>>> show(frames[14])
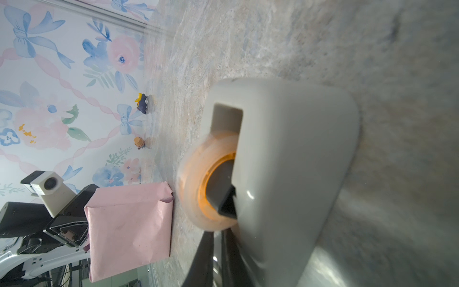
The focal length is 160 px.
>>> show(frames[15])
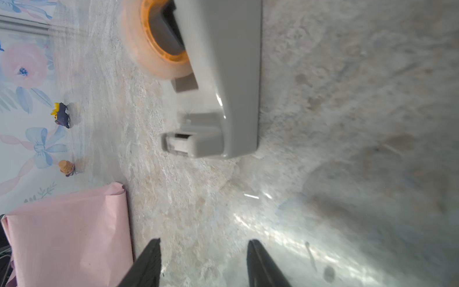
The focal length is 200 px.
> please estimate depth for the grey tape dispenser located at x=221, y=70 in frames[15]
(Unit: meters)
roughly 0.094 m
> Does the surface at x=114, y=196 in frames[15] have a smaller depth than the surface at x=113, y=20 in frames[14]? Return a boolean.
true
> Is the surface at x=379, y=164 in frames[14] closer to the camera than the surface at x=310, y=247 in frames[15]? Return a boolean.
true
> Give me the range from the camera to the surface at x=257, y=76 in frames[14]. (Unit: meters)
roughly 0.120 m
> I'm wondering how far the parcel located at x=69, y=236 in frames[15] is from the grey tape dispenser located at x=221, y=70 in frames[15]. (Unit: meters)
roughly 0.293 m
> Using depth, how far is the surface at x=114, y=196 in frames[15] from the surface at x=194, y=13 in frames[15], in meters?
roughly 0.271 m
